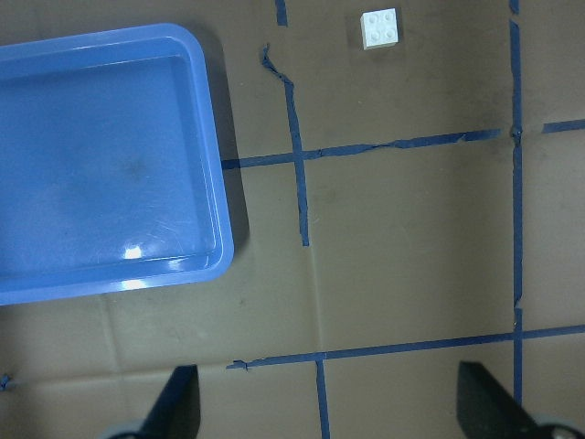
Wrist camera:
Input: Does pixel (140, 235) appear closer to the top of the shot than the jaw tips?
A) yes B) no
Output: A)
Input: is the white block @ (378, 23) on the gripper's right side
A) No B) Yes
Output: B)
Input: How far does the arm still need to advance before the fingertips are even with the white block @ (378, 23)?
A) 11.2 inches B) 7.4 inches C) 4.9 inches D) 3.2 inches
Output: A)
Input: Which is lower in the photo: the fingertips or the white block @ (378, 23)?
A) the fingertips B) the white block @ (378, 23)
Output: A)
